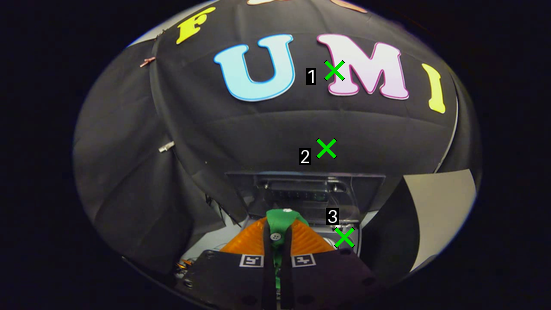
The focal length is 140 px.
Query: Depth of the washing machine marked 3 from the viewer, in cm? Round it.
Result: 30 cm.
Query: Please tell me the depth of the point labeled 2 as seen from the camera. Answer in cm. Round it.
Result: 58 cm.
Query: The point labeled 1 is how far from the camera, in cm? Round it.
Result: 37 cm.
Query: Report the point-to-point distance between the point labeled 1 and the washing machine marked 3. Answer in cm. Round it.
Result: 60 cm.
